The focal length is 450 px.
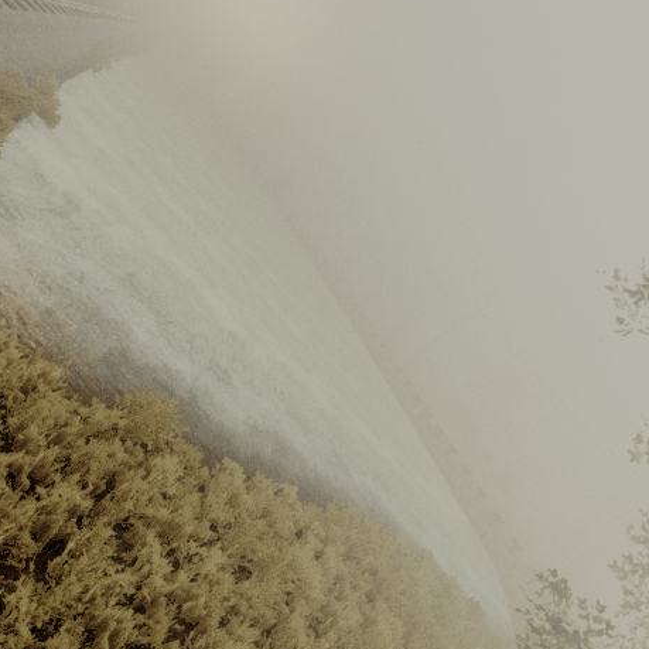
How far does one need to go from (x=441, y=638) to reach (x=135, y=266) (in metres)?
10.8

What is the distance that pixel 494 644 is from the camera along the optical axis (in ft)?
36.9

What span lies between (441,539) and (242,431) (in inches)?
474

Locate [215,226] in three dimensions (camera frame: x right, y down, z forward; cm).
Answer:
(-551, -483, 2368)

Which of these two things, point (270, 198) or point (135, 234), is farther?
point (270, 198)

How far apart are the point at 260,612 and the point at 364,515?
679cm

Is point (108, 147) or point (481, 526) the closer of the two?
point (108, 147)

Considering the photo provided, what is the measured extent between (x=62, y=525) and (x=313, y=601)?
3.99m

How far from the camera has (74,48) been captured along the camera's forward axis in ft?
61.5

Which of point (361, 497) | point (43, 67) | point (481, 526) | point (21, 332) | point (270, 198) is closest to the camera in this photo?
point (21, 332)

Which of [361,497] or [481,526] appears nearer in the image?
[361,497]

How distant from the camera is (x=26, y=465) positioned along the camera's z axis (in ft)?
14.6

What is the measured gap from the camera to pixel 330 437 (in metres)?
14.3

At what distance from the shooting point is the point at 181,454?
6422 millimetres

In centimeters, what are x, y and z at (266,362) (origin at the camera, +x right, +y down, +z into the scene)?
(-184, 127, 1440)

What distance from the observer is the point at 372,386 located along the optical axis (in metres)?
30.5

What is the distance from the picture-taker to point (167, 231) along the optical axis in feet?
52.0

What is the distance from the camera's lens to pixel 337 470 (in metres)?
12.6

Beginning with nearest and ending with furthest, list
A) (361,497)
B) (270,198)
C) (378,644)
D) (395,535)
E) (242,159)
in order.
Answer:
(378,644) < (395,535) < (361,497) < (270,198) < (242,159)

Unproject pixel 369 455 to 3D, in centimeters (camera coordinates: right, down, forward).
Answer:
(174, 508, 1688)
